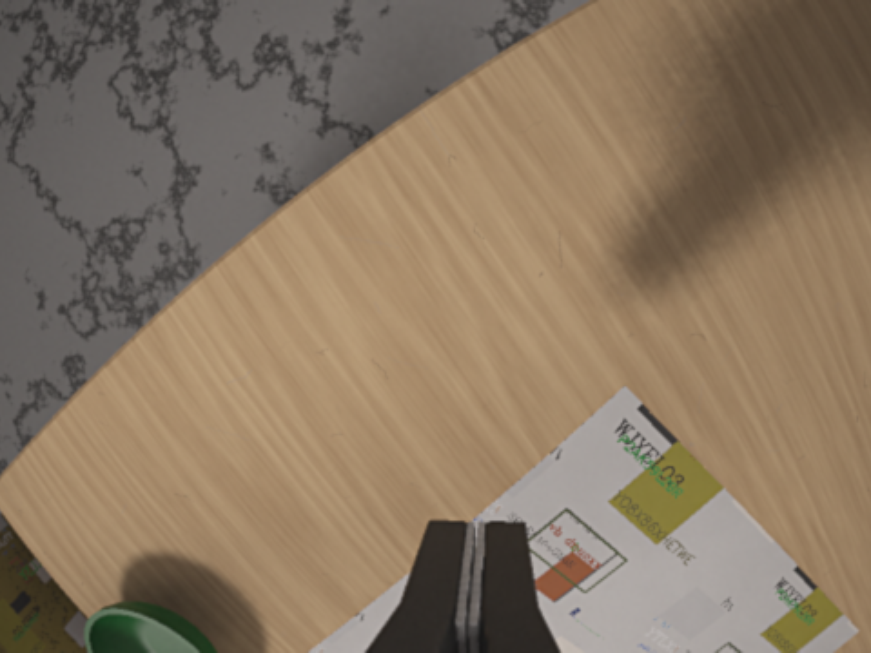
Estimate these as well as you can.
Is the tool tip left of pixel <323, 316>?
No.
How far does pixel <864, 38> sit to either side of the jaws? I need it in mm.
It comes to 149 mm right.
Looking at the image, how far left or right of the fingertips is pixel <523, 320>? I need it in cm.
I'd say 1.2 cm right.
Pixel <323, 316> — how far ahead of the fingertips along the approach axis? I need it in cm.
8.5 cm more.
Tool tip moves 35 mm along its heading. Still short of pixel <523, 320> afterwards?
Yes.
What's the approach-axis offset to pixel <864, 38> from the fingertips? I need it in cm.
Pixel <864, 38>: 9.3 cm.
